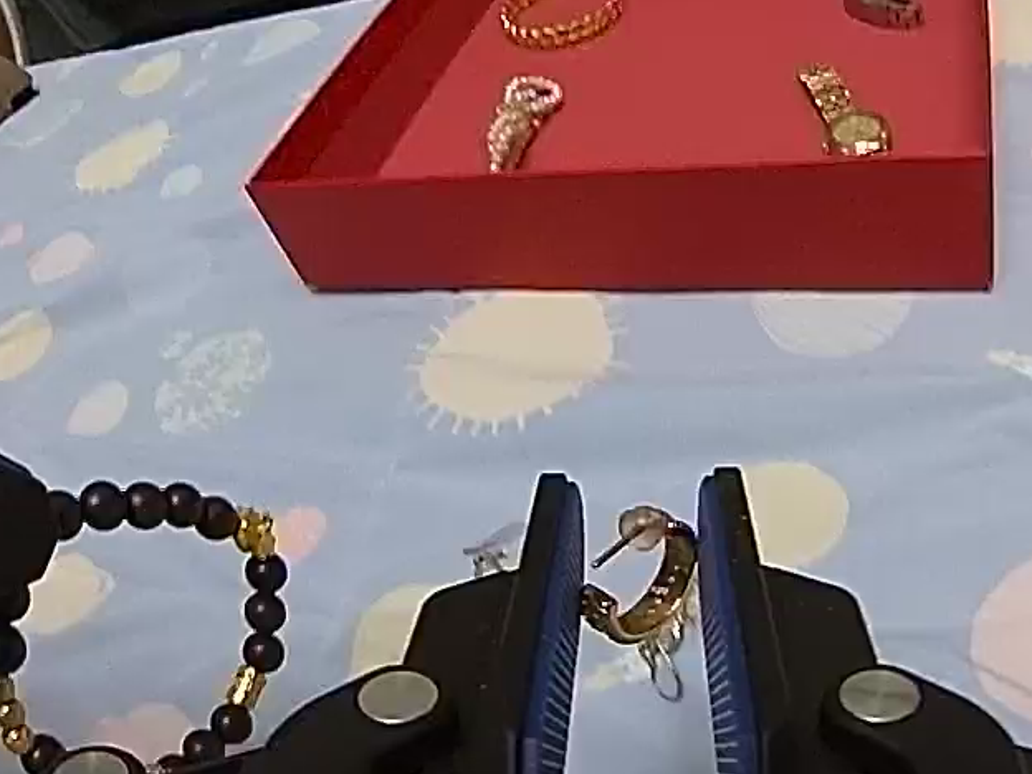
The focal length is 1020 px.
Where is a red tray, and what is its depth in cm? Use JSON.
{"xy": [685, 167], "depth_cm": 27.4}
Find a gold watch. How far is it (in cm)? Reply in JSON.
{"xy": [842, 108], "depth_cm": 35.2}
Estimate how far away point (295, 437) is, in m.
0.31
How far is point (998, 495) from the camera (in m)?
0.23
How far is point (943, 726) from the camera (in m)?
0.07
